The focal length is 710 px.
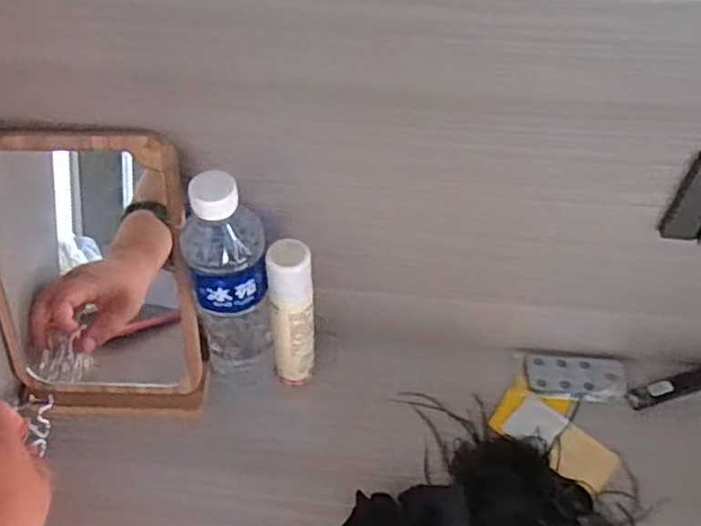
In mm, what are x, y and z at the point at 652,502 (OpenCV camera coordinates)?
(236, 191, 567)

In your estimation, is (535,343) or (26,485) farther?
(535,343)

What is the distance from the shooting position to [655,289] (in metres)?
0.625

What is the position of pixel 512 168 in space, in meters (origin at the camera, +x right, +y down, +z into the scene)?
(0.126, -0.073, 0.581)

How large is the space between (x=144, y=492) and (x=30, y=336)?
19.3cm

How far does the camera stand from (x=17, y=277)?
609mm

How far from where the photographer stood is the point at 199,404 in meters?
0.592

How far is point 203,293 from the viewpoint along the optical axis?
1.662ft

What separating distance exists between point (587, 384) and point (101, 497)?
419 mm

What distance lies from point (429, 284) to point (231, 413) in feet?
0.678

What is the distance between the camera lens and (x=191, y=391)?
57.6 centimetres

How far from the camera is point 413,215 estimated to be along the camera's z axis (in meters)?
0.607

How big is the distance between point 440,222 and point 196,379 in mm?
245

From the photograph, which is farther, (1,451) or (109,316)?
(109,316)

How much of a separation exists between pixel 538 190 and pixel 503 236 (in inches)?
1.88

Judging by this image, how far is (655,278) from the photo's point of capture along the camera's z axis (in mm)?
622

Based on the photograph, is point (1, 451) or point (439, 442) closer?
point (1, 451)

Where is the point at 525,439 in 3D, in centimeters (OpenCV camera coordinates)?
(14.0, 14.5, 57.9)

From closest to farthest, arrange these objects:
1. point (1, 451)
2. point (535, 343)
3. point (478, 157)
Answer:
point (1, 451), point (478, 157), point (535, 343)

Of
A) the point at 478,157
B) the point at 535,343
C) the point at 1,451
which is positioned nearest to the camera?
the point at 1,451

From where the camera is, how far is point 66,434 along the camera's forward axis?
0.553 m

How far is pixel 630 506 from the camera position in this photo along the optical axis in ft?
1.826

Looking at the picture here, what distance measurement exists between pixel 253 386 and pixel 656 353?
35.9cm
